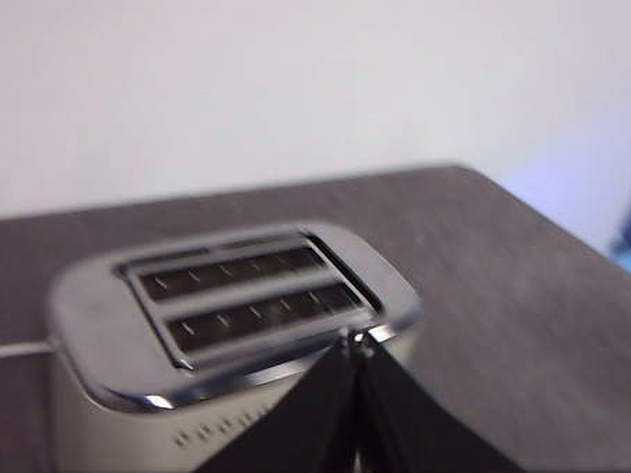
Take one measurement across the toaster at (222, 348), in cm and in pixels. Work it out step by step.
True size ≈ 25.3 cm
Edge pixels: (51, 378), (419, 314)
Size in pixels = √((419 − 51)² + (378 − 314)²) = 374 px
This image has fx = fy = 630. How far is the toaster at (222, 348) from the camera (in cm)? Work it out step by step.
Distance = focal length × true size / size in pixels = 630 × 25.3 / 374 = 42.6 cm
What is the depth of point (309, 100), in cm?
91.6
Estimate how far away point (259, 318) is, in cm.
43.0
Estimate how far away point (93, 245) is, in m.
0.748
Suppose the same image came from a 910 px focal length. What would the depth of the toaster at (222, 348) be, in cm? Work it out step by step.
Distance = focal length × true size / size in pixels = 910 × 25.3 / 374 = 61.6 cm
